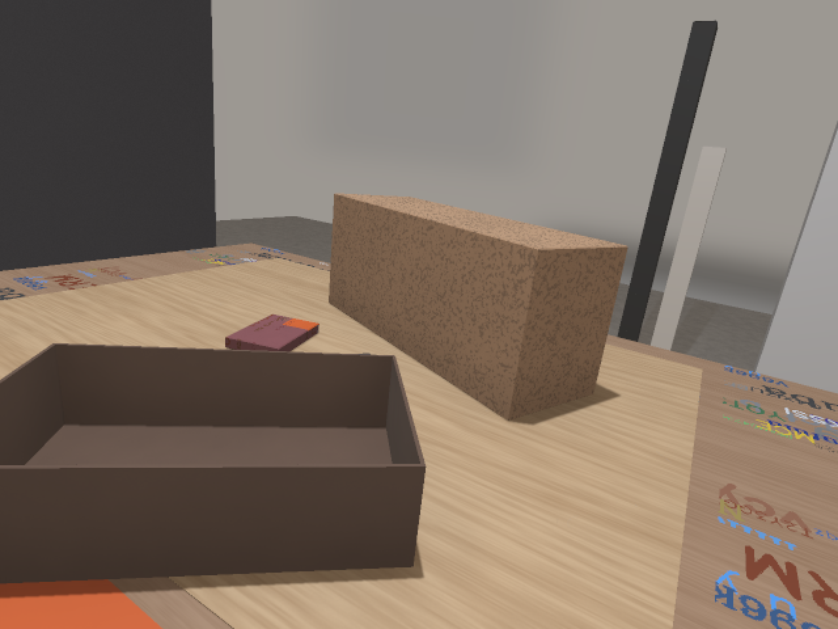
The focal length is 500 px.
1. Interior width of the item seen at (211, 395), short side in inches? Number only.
3.9
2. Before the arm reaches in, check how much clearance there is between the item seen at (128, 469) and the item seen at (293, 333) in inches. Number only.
3.6
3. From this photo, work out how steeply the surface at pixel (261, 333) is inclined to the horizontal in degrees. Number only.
0
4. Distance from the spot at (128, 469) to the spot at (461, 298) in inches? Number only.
8.7
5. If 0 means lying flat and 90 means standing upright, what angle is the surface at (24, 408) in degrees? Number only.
90
